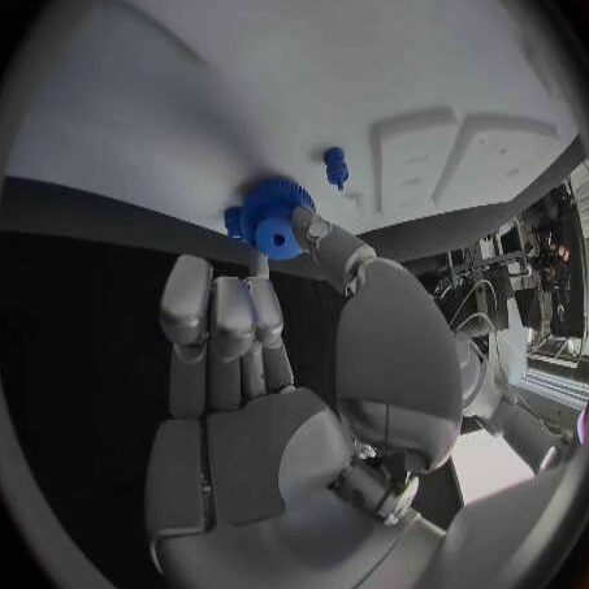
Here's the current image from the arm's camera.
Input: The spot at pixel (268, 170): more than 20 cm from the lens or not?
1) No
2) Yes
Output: 1
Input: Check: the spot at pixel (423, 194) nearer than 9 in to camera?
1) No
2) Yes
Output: 2
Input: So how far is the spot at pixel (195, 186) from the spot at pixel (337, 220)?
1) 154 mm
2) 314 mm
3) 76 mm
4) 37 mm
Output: 1
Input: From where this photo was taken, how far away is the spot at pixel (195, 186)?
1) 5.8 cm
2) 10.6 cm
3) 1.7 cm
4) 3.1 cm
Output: 2
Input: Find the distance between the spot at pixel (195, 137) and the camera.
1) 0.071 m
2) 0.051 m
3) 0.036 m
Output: 1
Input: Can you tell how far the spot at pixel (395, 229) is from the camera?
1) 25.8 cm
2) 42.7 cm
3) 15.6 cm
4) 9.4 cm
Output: 1
